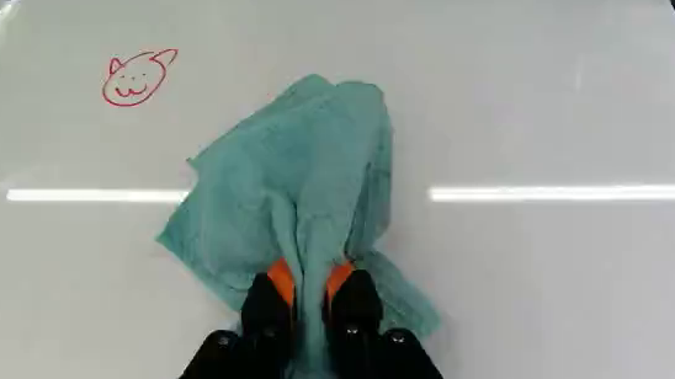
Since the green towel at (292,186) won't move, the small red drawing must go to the right in the image to meet it.
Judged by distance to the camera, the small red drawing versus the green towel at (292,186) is farther.
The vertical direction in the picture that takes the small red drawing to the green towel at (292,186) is down.
